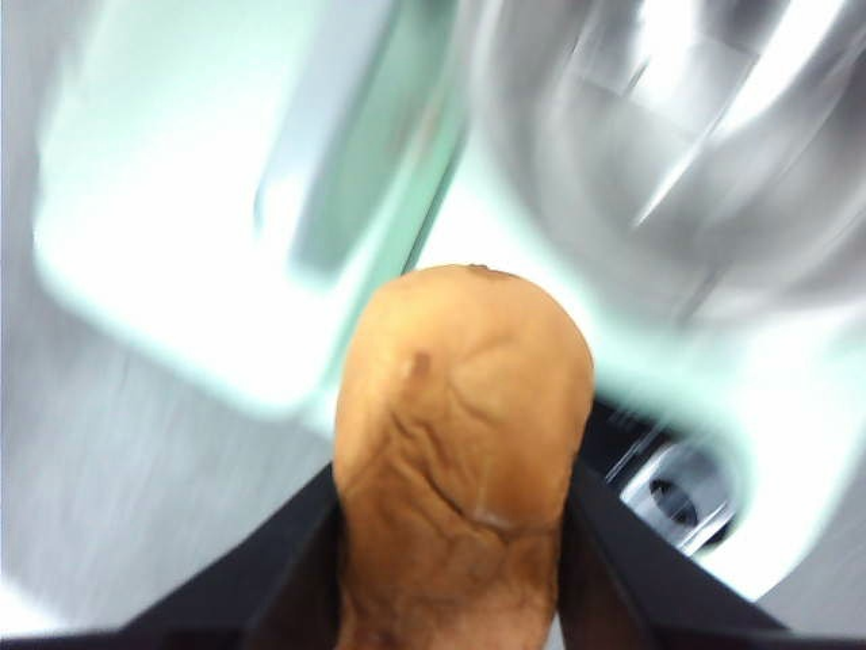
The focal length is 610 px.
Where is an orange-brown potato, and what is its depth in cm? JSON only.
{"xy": [467, 389], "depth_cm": 9.3}
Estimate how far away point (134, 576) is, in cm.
35.9
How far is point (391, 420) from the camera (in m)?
0.10
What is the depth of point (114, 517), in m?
0.36
